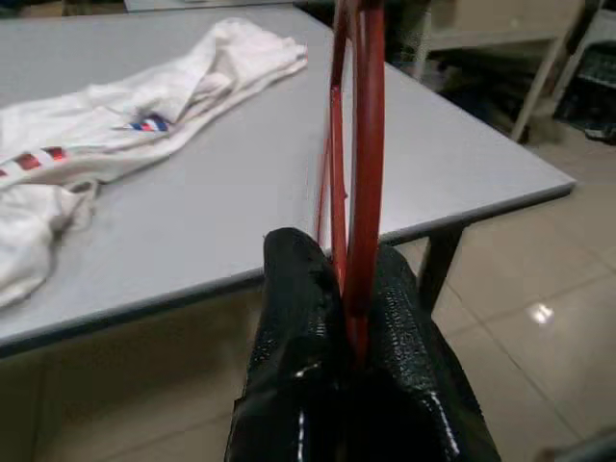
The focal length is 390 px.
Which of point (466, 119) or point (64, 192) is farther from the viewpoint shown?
point (466, 119)

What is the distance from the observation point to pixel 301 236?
0.085 m

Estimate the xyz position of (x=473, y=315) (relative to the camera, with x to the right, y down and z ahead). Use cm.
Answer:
(47.1, 25.0, 109.0)

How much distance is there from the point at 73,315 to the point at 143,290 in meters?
0.039

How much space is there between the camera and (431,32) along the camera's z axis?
99.6 cm

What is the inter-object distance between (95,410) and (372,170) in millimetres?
1030

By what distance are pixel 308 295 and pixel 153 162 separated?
0.322m

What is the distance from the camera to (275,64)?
1.663 ft

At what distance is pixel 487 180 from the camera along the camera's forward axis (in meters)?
0.346

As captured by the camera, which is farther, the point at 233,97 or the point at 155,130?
the point at 233,97

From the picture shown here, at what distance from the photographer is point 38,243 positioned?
0.241 meters

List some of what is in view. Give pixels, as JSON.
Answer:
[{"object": "thin red wire hanger", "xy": [355, 164]}]

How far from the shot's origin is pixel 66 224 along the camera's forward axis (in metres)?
0.272

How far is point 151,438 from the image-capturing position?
32.48 inches

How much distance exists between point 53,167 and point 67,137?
0.230 feet

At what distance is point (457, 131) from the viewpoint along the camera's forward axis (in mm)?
415

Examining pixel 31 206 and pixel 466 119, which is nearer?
pixel 31 206

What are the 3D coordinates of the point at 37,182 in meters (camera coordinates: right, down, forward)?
(-0.190, -0.031, 0.277)
